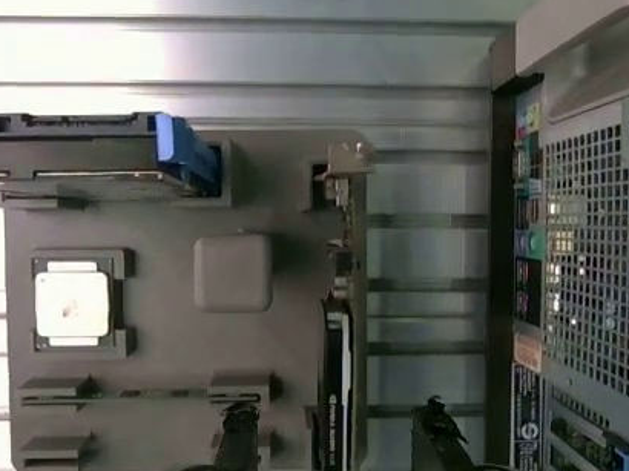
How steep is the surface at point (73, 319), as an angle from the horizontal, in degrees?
1 deg
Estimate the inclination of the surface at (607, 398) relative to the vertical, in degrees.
0 deg
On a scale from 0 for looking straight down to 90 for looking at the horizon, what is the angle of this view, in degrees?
2 deg
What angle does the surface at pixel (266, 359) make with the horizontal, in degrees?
2 deg
